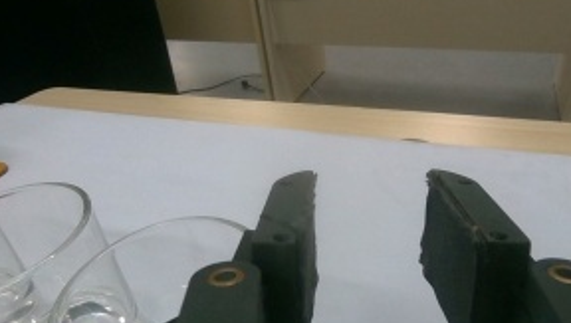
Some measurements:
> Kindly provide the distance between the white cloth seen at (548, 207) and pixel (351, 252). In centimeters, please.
13.8 centimeters
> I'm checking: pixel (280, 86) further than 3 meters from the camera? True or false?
false
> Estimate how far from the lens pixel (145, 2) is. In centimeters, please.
145.1 centimeters
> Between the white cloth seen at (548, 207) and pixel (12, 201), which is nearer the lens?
pixel (12, 201)
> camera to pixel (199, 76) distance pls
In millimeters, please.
2532 millimeters
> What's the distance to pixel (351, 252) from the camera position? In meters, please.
0.266 meters
